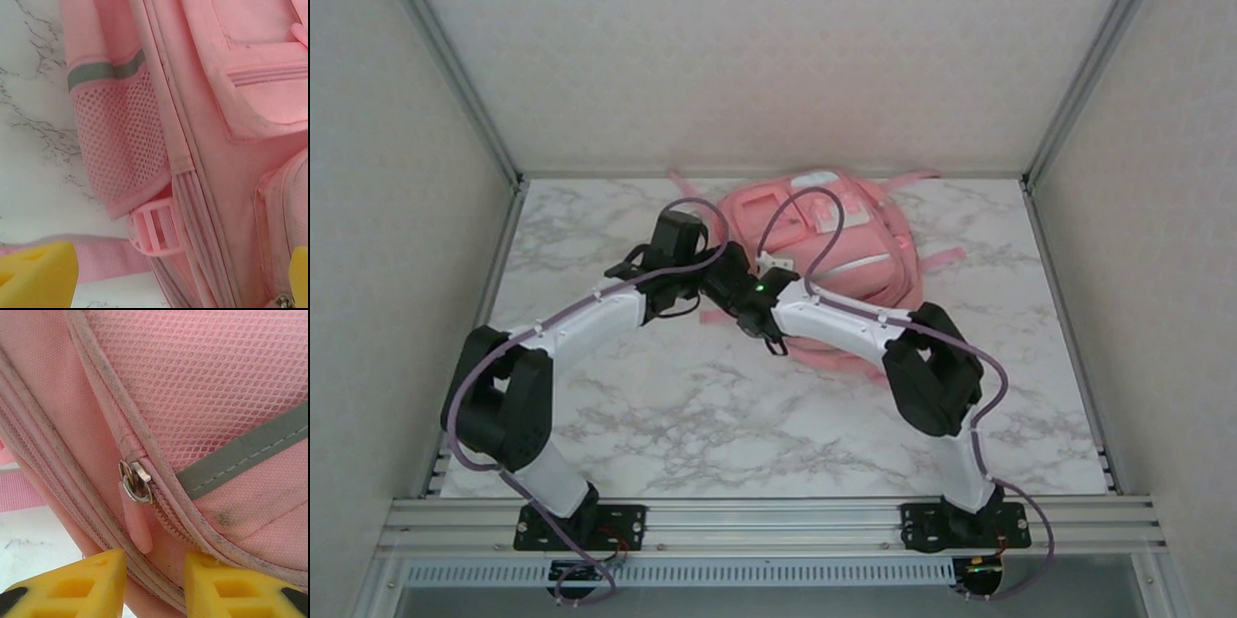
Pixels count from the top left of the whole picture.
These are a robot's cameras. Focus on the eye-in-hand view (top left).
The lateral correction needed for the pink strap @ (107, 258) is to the left.
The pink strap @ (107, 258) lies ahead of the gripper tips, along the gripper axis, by 3 in.
